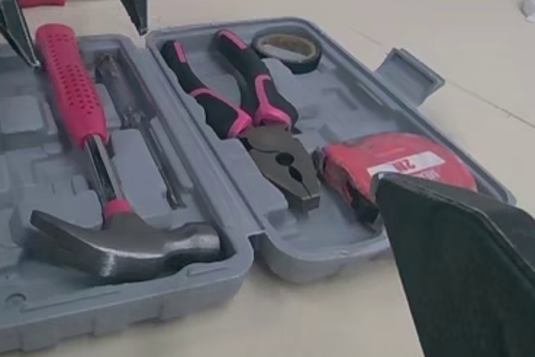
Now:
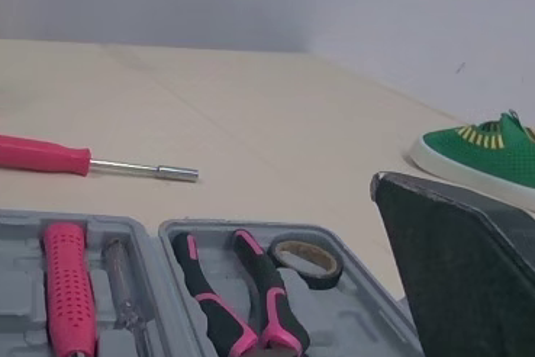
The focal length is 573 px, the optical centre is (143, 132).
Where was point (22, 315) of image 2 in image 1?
[36, 130]
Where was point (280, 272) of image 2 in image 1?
[264, 62]
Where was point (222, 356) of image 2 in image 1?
[222, 137]
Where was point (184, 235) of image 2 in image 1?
[171, 43]
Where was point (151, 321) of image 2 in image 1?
[154, 118]
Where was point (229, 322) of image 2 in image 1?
[224, 109]
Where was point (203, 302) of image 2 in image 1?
[198, 97]
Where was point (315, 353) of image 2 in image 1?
[303, 125]
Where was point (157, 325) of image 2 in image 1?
[160, 121]
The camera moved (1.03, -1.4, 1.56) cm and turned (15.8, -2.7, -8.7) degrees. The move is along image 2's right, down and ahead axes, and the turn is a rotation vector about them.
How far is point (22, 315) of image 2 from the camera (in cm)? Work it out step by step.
Match in image 1: (36, 130)
Lens distortion: small
Corrected for the turn = (36, 130) rotated by (-15.8, 2.7, 8.7) degrees = (50, 276)
Parallax in y = 276 - 315 = -39 px
Pixels from centre = 276 - 132 = 144 px
Depth = (focal length · move down - pixels from centre · move ahead) / parallax = (573 · (-1.4) - 144 · 1.56) / (-39) = (-802.2 - 224.64) / (-39) = -1026.84 / (-39) = 26.3 cm
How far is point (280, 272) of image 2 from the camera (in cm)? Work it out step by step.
Match in image 1: (264, 62)
Lens distortion: small
Corrected for the turn = (264, 62) rotated by (-15.8, 2.7, 8.7) degrees = (291, 242)
Parallax in y = 242 - 272 = -30 px
Pixels from centre = 242 - 132 = 110 px
Depth = (focal length · move down - pixels from centre · move ahead) / parallax = (573 · (-1.4) - 110 · 1.56) / (-30) = (-802.2 - 171.6) / (-30) = -973.8 / (-30) = 32.5 cm
